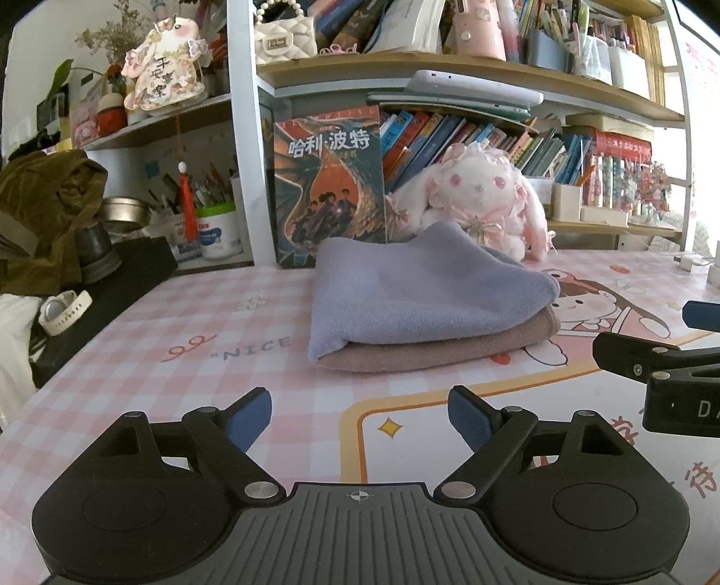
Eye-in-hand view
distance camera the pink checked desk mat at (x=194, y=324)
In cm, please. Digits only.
35.0
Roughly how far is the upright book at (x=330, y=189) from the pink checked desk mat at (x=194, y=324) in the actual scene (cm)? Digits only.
26.5
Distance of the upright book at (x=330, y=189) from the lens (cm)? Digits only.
46.3
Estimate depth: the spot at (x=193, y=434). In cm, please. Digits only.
7.4
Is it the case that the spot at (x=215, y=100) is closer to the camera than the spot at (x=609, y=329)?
no
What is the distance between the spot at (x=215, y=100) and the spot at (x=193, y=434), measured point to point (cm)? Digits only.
59.6
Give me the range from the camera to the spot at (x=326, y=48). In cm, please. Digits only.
45.9
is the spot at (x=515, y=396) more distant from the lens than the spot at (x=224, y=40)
no
